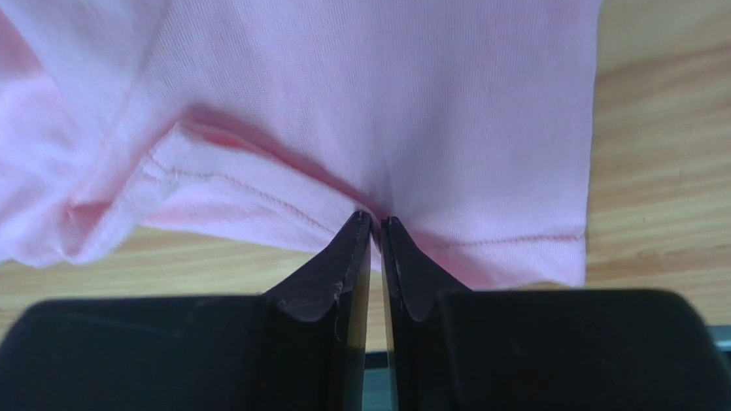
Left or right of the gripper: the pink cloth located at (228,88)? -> left
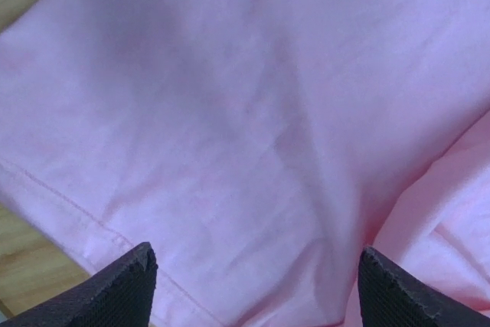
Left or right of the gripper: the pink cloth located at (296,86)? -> right
